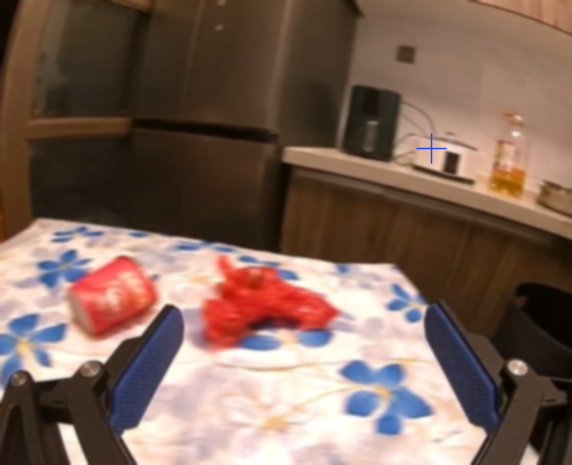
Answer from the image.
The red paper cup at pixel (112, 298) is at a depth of 251 mm.
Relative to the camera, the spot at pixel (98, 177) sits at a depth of 1129 mm.
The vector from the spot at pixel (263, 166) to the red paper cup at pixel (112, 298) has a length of 698 mm.
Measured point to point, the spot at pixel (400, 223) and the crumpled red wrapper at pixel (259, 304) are 690 mm apart.
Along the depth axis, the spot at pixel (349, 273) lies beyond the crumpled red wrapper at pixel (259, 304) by 236 mm.
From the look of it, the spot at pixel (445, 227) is 807 mm from the camera.
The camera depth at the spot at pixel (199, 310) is 331 mm.
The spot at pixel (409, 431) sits 201 mm from the camera.
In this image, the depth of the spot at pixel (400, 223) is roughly 869 mm.
